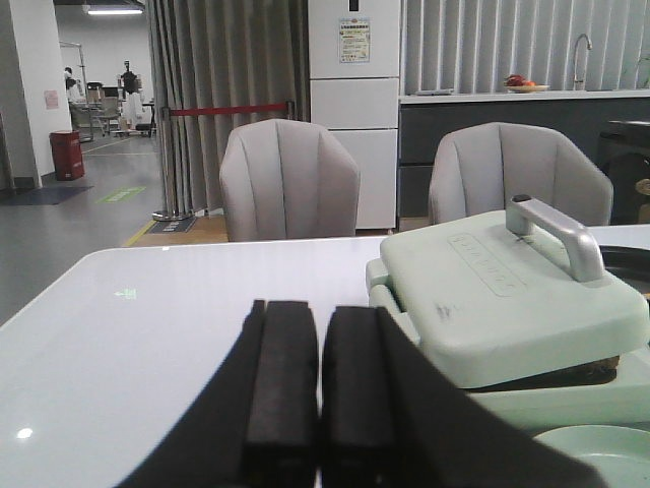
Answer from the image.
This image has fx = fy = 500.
What's the range from the camera to the spot at pixel column 182, row 363? Roughly is fine. Spell it out. twenty-one inches
For this image, is the camera closer to the spot at pixel column 629, row 140 or not, when compared with the spot at pixel column 235, row 204? True or false? false
the depth at the spot at pixel column 613, row 394? Roughly is fine. Spell it out. fifteen inches
Which would the camera see as farther away: the spot at pixel column 73, row 468 or the spot at pixel column 34, row 324? the spot at pixel column 34, row 324
What depth would a depth sensor at the camera report for the spot at pixel column 40, row 315? Roughly is fine. Spell it out. twenty-six inches
Please estimate how far the spot at pixel column 73, row 468 lies from the spot at pixel column 34, row 324. Roughly is fine. Spell it out. twelve inches
distance from the spot at pixel column 40, row 315 to the spot at pixel column 235, row 204? Roughly is fine. Spell it out. thirty-nine inches
